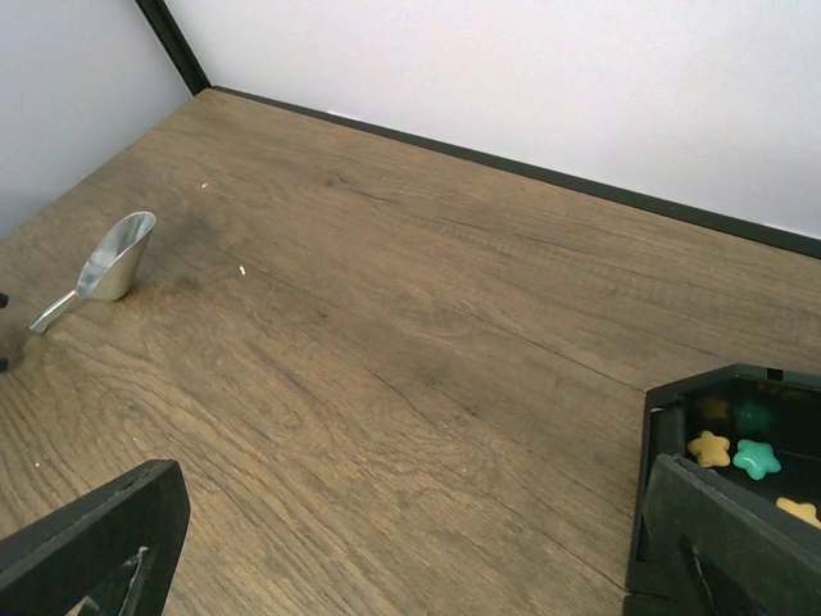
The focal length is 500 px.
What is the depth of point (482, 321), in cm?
41.5
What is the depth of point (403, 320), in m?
0.435
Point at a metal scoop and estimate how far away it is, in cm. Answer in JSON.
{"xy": [107, 275], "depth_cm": 50.7}
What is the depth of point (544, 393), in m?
0.366
